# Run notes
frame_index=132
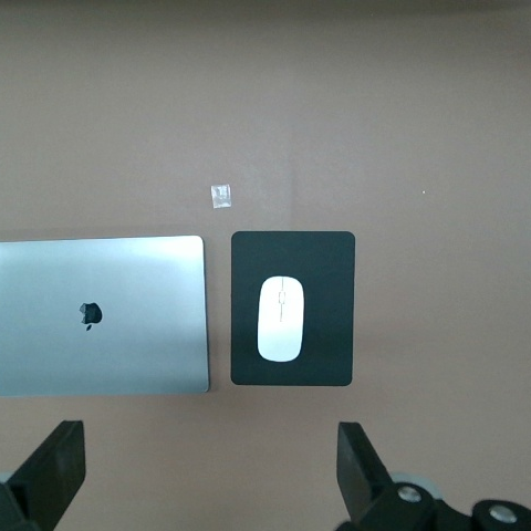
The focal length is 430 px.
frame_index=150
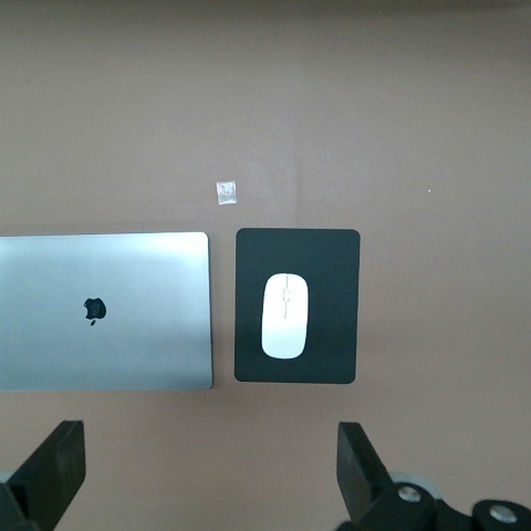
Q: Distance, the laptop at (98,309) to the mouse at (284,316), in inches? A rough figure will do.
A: 10 in
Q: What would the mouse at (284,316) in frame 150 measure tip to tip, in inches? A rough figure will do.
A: 5 in
